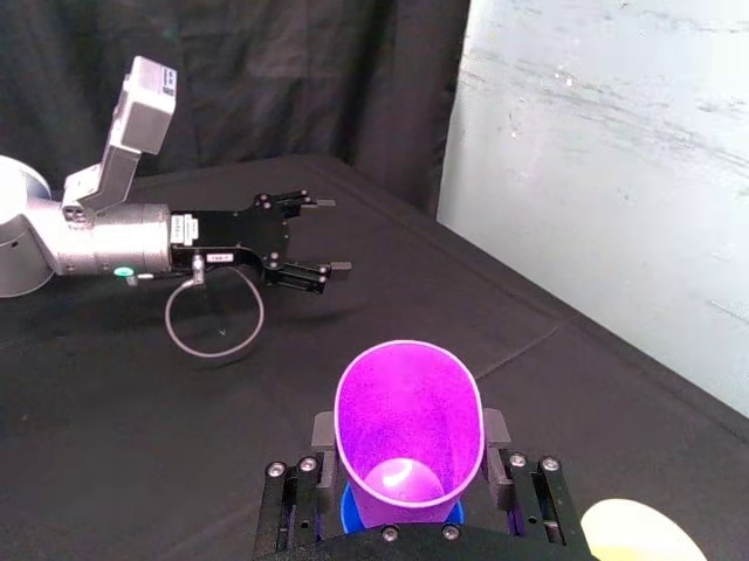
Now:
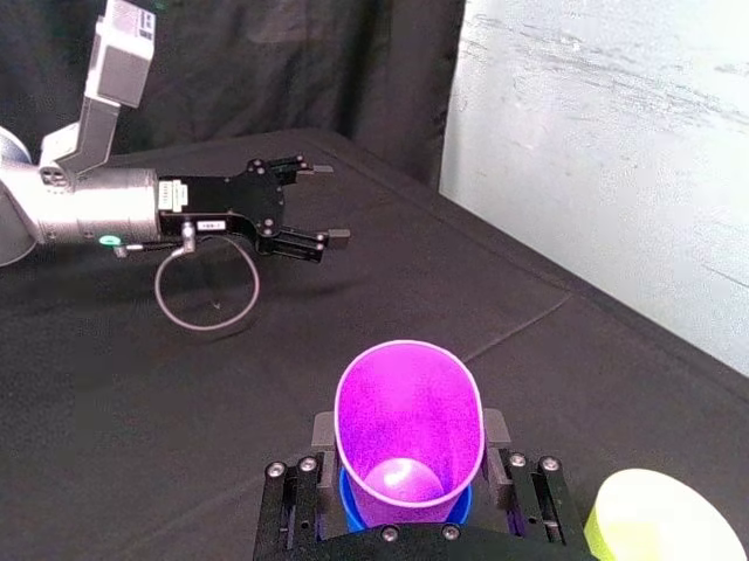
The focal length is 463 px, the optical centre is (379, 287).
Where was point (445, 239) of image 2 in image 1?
[442, 267]
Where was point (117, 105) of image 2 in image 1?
[139, 152]
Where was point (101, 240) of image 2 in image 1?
[115, 271]
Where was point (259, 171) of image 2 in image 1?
[265, 205]
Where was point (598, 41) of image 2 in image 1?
[590, 78]
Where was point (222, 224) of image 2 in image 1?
[230, 257]
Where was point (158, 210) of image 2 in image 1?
[170, 244]
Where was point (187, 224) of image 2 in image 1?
[197, 257]
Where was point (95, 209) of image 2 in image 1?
[111, 243]
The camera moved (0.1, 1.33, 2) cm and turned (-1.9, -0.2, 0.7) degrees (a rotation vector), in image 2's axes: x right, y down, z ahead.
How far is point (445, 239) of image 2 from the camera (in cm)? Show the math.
In image 1: (442, 267)
Lens distortion: small
Corrected for the turn = (442, 267) rotated by (1.9, 0.2, -0.7) degrees = (443, 251)
Parallax in y = 251 - 239 = 12 px
Pixels from centre = 251 - 287 = -36 px
Depth = (focal length * move down - pixels from centre * move ahead) / parallax = (463 * 1.33 - (-36) * 2) / 12 = (615.79 - (-72)) / 12 = 687.79 / 12 = 57.3 cm
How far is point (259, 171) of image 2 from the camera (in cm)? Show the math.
In image 1: (265, 205)
Lens distortion: small
Corrected for the turn = (265, 205) rotated by (1.9, 0.2, -0.7) degrees = (265, 191)
Parallax in y = 191 - 171 = 20 px
Pixels from centre = 191 - 287 = -96 px
Depth = (focal length * move down - pixels from centre * move ahead) / parallax = (463 * 1.33 - (-96) * 2) / 20 = (615.79 - (-192)) / 20 = 807.79 / 20 = 40.4 cm
